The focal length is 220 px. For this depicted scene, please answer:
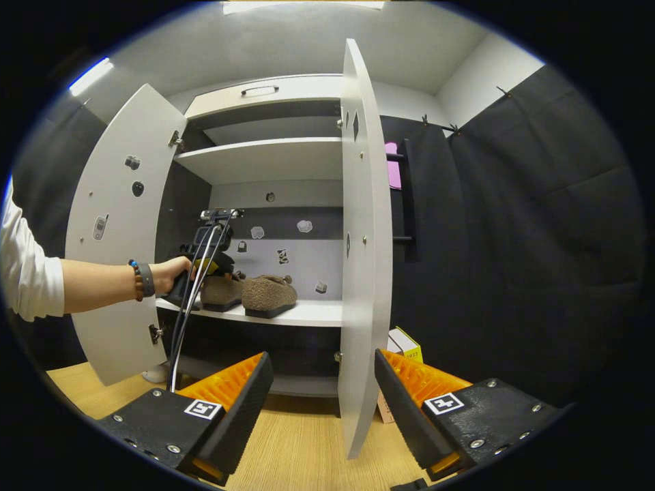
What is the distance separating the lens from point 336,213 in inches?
29.12

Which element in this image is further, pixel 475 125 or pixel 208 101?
pixel 475 125

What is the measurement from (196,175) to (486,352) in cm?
135.3

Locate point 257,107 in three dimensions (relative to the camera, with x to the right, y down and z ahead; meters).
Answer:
(-0.191, -0.444, 0.474)

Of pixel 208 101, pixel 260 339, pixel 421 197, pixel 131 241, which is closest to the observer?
pixel 131 241

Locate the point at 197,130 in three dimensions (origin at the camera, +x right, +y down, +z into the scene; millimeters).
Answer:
(-415, -430, 519)

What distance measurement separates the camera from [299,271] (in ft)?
2.39

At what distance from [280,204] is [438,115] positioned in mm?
1790

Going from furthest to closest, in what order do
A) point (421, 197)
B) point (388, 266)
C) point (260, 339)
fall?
point (421, 197) > point (260, 339) > point (388, 266)

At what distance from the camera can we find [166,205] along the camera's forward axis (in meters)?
0.47

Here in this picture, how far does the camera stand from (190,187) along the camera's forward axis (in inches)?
22.59

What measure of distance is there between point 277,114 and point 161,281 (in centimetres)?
58.2

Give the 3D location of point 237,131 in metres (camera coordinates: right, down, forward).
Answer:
(-0.298, -0.440, 0.599)

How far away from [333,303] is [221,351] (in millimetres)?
403

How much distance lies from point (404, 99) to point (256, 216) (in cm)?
185.3

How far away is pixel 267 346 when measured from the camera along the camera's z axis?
65.0 centimetres

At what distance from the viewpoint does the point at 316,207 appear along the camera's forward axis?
2.428ft

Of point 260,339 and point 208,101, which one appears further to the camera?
point 260,339

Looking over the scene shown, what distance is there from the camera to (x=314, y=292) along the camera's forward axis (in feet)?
2.38

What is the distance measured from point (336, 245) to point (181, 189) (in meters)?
0.55

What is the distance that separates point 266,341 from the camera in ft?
2.15

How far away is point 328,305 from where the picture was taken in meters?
0.60

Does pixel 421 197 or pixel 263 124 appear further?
pixel 421 197
